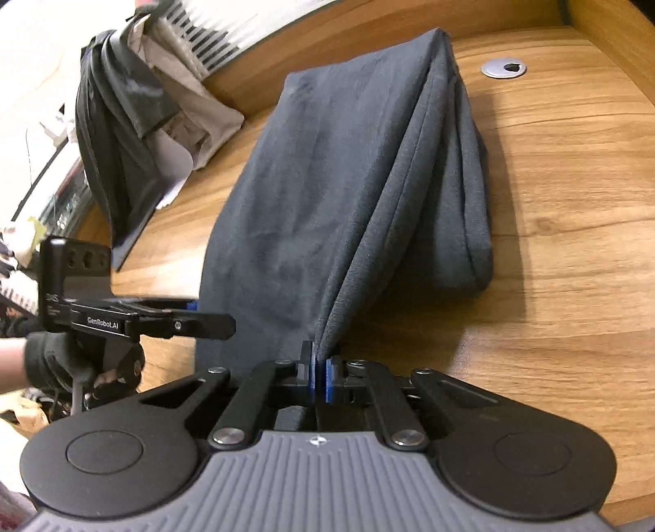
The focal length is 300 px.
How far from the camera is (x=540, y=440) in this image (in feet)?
0.155

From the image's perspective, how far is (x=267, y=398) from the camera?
0.242 feet

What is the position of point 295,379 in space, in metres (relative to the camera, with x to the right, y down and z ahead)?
(-0.012, 0.032, 0.095)

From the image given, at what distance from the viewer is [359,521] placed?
0.116ft

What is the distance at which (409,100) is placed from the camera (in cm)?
15.3

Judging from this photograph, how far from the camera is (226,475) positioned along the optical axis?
0.044m

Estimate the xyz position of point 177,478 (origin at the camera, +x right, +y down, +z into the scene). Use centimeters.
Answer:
(-2.8, 3.5, 4.0)

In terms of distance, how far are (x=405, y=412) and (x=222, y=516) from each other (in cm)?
4.7

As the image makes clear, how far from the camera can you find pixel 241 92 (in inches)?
20.86

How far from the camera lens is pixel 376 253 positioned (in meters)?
0.141

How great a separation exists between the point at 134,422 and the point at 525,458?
0.084m

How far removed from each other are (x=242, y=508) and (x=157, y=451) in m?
0.022

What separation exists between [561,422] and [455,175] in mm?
136

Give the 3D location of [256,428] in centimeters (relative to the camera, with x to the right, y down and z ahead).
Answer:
(-1.7, 3.3, 6.0)

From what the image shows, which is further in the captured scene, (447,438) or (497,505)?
(447,438)

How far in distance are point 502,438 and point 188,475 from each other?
63 mm

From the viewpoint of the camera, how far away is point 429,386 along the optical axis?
0.258 ft

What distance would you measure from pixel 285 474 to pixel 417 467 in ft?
0.080

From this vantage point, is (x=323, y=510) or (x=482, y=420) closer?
(x=323, y=510)

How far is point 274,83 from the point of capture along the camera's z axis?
511 millimetres
